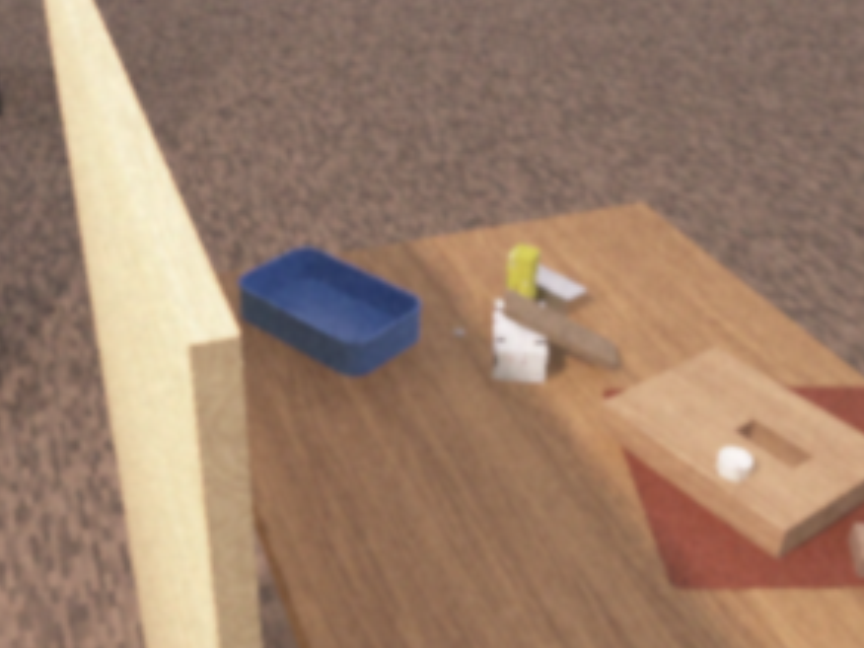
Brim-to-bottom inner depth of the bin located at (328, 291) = 4.0 cm
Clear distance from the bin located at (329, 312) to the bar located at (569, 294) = 14.6 cm
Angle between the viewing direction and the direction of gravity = 57°
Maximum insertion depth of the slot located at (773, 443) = 2.3 cm
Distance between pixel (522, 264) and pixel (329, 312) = 21.8 cm
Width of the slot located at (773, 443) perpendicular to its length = 3.0 cm
